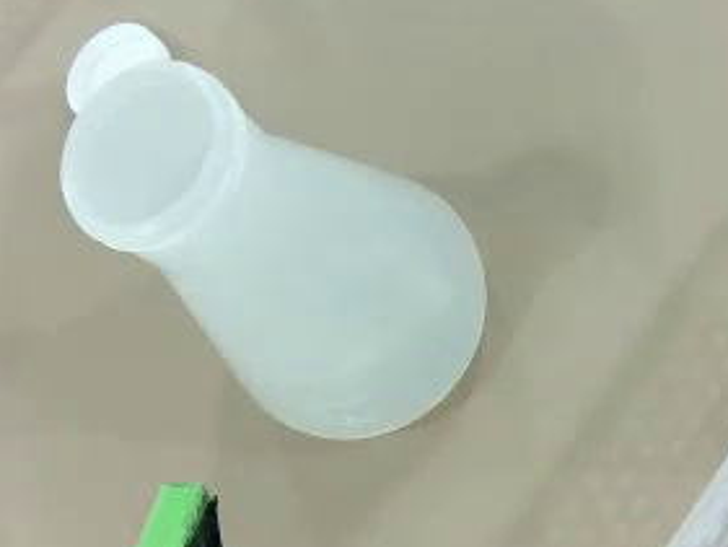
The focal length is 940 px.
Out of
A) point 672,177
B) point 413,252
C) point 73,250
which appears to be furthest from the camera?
point 73,250

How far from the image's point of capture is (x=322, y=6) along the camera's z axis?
16.17 inches

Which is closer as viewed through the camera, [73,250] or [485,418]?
[485,418]

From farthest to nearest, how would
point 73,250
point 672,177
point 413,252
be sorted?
point 73,250 → point 672,177 → point 413,252

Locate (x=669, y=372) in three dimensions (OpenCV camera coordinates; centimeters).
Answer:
(10.8, 3.5, 32.1)

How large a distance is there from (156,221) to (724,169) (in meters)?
0.220

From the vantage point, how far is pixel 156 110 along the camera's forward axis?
0.714 ft

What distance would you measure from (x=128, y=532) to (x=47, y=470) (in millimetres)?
51

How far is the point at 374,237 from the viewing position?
283mm

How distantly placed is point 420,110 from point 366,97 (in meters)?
0.025

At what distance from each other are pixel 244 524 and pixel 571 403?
0.136m

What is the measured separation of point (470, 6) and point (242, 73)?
0.349ft

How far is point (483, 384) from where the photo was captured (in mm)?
344

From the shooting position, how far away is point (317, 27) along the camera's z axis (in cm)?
40.8

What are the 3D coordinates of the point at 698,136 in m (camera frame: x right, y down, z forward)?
(0.126, -0.052, 0.339)

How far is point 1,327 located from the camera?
1.399ft

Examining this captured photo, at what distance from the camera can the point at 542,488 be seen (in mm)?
326

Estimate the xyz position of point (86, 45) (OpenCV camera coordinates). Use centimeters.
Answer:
(-13.9, -11.1, 44.5)

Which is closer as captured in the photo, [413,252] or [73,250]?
[413,252]

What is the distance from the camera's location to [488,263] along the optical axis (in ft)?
1.164

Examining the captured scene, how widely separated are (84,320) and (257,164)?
8.51 inches

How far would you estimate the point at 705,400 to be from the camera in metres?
0.314

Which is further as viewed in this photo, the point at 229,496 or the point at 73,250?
the point at 73,250
